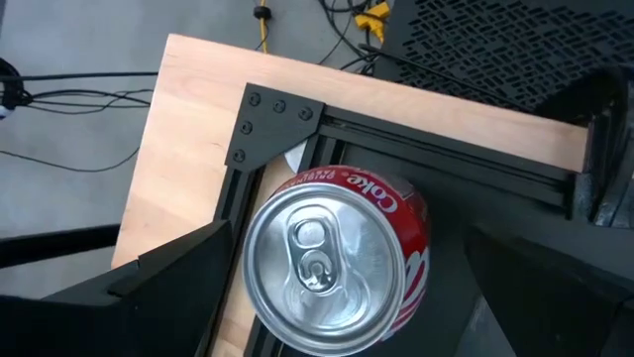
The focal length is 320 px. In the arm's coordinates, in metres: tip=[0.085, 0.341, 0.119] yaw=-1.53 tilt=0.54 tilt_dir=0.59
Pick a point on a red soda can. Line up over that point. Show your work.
Red soda can: pixel (332, 262)
Spot straight below the gripper: (350, 237)
Error right in the image ≈ -0.002 m
Error up in the image ≈ -0.007 m
Image right, in the arm's axes = (cos(yaw), sin(yaw)) = (cos(-1.53), sin(-1.53)) = (0.041, -0.999)
Image up, in the arm's axes = (-sin(yaw), cos(yaw)) = (0.999, 0.041)
Move = error right * image right + error up * image up = -0.002 * (0.041, -0.999) + (-0.007) * (0.999, 0.041) = (-0.007, 0.002) m
Goal = tip + move = (0.085, 0.341) + (-0.007, 0.002) = (0.078, 0.343) m
Distance to move = sqrt((-0.007)^2 + 0.002^2) = 0.007 m
Lined up before moving (within 0.02 m)? 0.007 < 0.02, so yes
